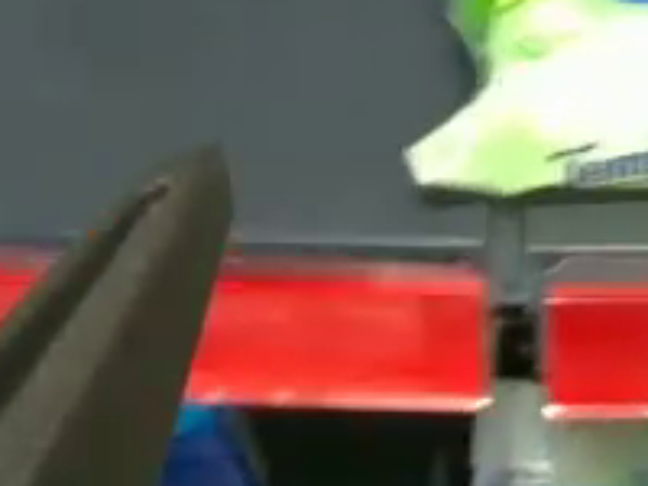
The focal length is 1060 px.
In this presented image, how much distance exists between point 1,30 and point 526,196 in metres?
0.185

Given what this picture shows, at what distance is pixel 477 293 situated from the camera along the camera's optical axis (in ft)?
0.945

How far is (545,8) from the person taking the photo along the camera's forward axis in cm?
28.2

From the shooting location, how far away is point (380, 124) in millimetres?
326

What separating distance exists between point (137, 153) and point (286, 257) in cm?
6.1

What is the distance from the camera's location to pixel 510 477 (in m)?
0.476

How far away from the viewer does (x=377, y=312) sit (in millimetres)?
297

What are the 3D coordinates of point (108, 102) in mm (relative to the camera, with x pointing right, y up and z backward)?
(-63, 43, -348)

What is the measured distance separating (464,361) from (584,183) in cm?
6.0

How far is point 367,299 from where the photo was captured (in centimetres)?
29.5

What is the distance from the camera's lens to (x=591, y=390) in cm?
29.6

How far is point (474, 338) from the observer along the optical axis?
0.294 meters

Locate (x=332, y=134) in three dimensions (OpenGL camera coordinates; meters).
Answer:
(0.004, 0.032, -0.326)

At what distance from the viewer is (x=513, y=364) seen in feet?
0.979

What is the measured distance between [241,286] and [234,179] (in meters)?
0.035

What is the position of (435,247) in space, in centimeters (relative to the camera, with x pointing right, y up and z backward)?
(3.1, -0.1, -29.5)
